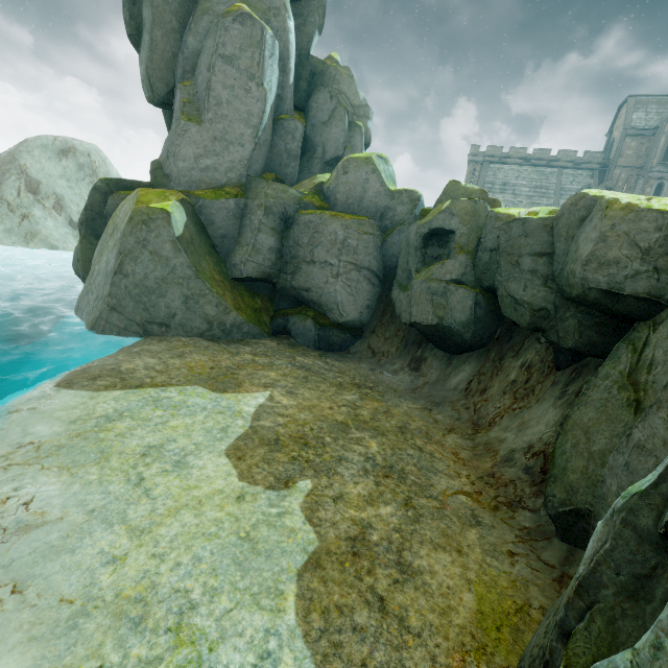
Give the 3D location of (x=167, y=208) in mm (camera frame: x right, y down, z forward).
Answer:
(-6417, -4848, 12875)

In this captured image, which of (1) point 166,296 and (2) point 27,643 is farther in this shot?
(1) point 166,296

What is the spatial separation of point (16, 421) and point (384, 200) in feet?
47.3

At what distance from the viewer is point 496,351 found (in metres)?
10.5

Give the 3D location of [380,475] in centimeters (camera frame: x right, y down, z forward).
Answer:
(96, 291, 688)

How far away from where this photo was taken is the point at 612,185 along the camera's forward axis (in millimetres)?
41250

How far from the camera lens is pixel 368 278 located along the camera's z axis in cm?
1471

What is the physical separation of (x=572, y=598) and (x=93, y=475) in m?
6.58

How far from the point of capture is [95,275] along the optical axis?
14.1 meters

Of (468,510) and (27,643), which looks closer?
(27,643)

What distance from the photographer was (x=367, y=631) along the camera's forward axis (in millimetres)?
3926

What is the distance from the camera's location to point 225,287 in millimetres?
14695

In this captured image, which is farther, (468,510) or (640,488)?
(468,510)

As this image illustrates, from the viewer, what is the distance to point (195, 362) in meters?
11.0

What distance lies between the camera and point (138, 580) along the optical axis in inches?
160

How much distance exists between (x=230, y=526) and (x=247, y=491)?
0.80 metres

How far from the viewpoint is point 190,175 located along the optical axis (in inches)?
598

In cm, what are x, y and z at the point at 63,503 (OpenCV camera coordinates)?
(-403, 253, 497)

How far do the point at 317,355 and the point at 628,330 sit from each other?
392 inches

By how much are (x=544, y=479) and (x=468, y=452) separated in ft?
6.06

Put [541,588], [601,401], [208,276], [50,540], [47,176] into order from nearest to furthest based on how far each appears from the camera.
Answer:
[50,540], [541,588], [601,401], [208,276], [47,176]

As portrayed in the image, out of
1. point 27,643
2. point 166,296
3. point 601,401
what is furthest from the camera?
point 166,296

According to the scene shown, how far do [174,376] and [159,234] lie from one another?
6145mm
